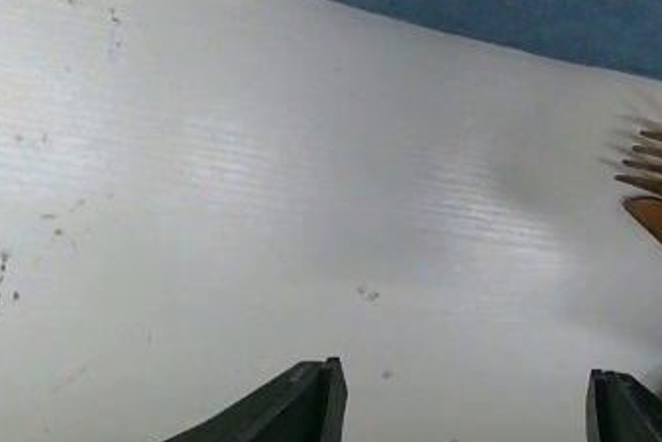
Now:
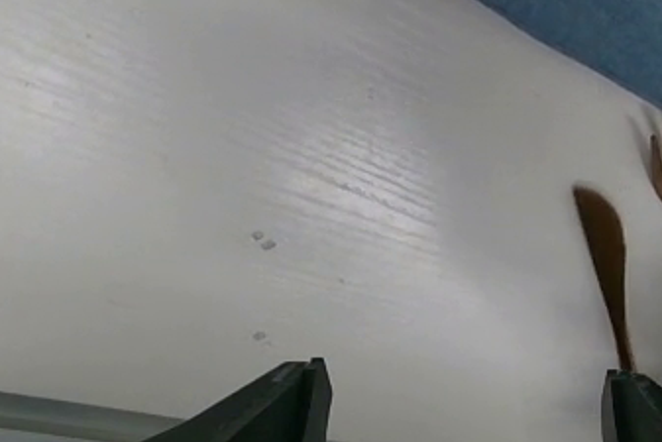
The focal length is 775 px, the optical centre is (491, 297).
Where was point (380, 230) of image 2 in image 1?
[466, 262]
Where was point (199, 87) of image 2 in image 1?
[279, 180]
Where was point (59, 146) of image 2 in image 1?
[186, 254]
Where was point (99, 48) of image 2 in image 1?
[195, 170]
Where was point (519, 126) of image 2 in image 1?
[568, 139]
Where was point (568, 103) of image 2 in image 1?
[609, 106]
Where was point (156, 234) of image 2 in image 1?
[278, 307]
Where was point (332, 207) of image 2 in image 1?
[418, 251]
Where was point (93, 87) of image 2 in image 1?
[198, 201]
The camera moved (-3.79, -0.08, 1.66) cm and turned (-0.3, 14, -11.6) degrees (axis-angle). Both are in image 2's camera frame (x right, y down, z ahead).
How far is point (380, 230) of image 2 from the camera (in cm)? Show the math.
Match in image 1: (466, 262)
Lens distortion: small
Without the rotation = (466, 262) rotated by (0.3, -14, 11.6) degrees = (281, 232)
Parallax in x = 281 − 380 = -99 px
Pixels from centre = 281 − 491 = -210 px
Depth = (focal length × move right − pixels from centre × move ahead) / parallax = (775 × (-3.79) − (-210) × 1.66) / (-99) = (-2937.25 − (-348.6)) / (-99) = -2588.65 / (-99) = 26.1 cm
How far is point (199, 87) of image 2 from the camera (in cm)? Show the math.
Match in image 1: (279, 180)
Lens distortion: small
Without the rotation = (279, 180) rotated by (0.3, -14, 11.6) degrees = (90, 99)
Parallax in x = 90 − 199 = -109 px
Pixels from centre = 90 − 491 = -401 px
Depth = (focal length × move right − pixels from centre × move ahead) / parallax = (775 × (-3.79) − (-401) × 1.66) / (-109) = (-2937.25 − (-665.66)) / (-109) = -2271.59 / (-109) = 20.8 cm
